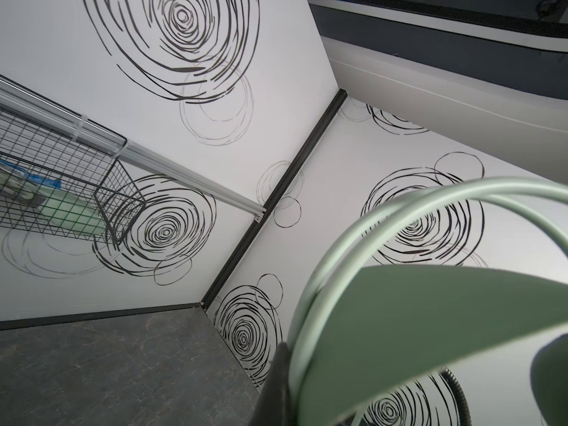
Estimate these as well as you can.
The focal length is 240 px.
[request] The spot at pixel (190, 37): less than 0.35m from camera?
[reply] no
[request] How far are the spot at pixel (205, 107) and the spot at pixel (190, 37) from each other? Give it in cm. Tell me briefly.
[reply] The estimated distance from the spot at pixel (190, 37) to the spot at pixel (205, 107) is 13.3cm.
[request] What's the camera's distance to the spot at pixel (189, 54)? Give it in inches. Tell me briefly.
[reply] The estimated depth of the spot at pixel (189, 54) from the camera is 20.1in.
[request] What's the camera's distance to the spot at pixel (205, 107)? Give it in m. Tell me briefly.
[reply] The estimated depth of the spot at pixel (205, 107) from the camera is 0.591m.
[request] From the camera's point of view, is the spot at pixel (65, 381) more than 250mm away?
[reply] yes
